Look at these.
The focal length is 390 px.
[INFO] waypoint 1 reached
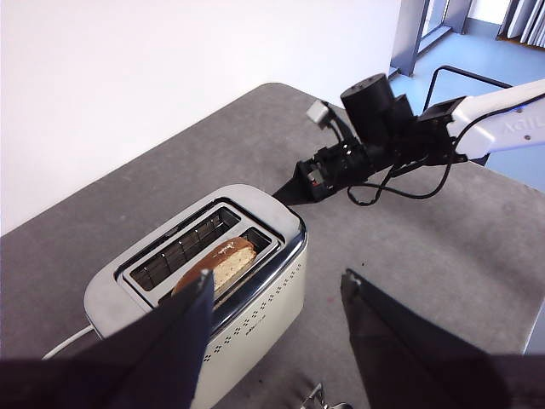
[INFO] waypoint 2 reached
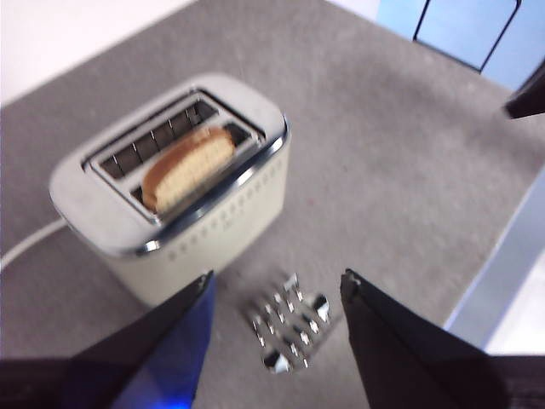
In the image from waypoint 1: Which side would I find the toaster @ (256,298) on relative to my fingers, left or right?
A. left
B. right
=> A
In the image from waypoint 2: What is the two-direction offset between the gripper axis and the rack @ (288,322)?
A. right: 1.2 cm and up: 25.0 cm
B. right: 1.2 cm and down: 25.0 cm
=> B
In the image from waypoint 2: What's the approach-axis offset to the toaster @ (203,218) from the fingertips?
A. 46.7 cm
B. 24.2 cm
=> B
